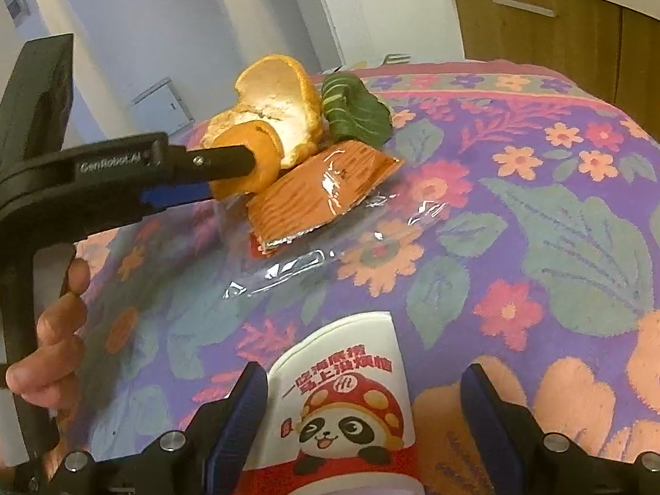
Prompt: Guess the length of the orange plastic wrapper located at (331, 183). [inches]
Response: ~3.0in.

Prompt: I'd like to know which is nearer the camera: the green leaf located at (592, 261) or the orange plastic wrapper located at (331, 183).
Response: The green leaf.

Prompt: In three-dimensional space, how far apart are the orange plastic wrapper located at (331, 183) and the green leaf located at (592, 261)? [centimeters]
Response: ~13.1cm.

